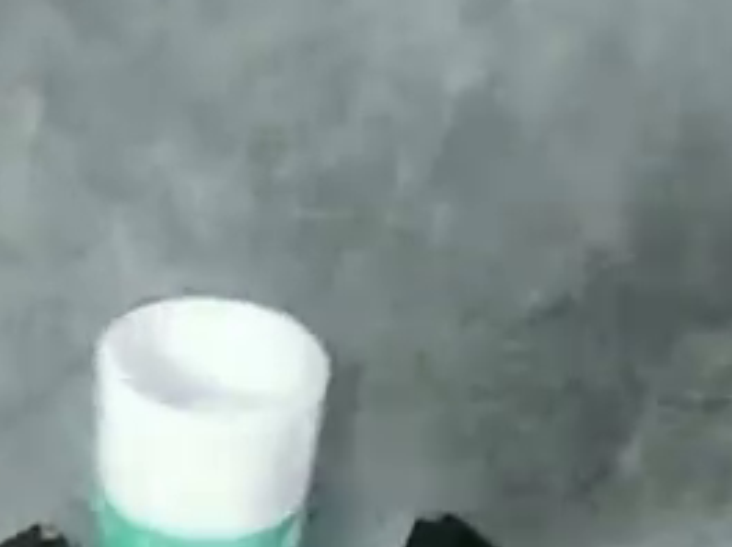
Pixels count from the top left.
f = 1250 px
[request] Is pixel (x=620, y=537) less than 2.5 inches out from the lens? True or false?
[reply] False
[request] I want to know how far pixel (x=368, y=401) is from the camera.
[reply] 4.7 inches
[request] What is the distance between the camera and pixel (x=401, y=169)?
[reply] 4.3 inches
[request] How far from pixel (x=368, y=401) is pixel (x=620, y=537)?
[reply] 1.2 inches
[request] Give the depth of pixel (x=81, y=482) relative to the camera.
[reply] 4.8 inches
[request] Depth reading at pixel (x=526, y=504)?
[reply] 5.0 inches
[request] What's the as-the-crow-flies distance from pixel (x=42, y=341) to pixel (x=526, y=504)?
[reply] 2.0 inches
